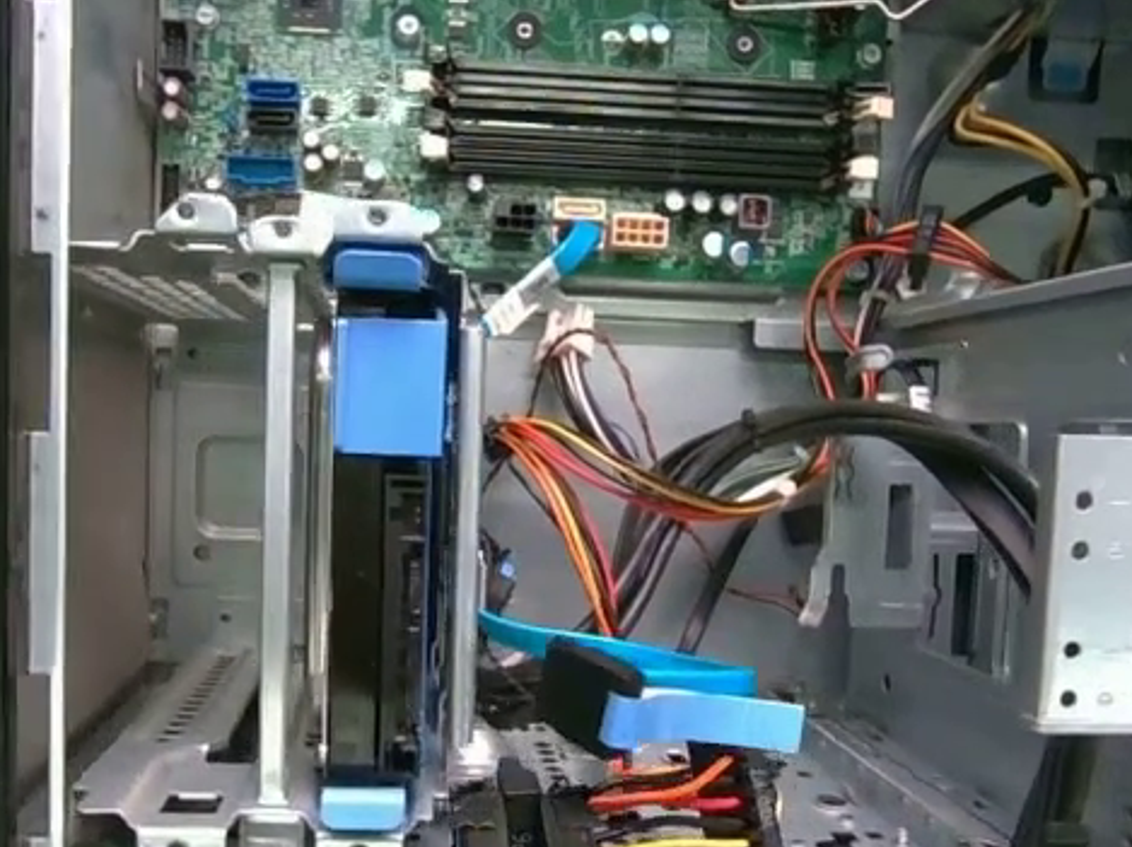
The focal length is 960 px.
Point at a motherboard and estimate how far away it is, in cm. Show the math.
Pixel: (515, 63)
Edges: (157, 80), (872, 92)
Size in pixels = sqrt((872 - 157)^2 + (92 - 80)^2) = 715 px
Real size ≈ 23.5 cm
Distance from the camera = focal length * real size / size in pixels = 960 * 23.5 / 715 = 31.6 cm
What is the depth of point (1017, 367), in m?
0.253
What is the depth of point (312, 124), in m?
0.317
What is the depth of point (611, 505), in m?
0.317
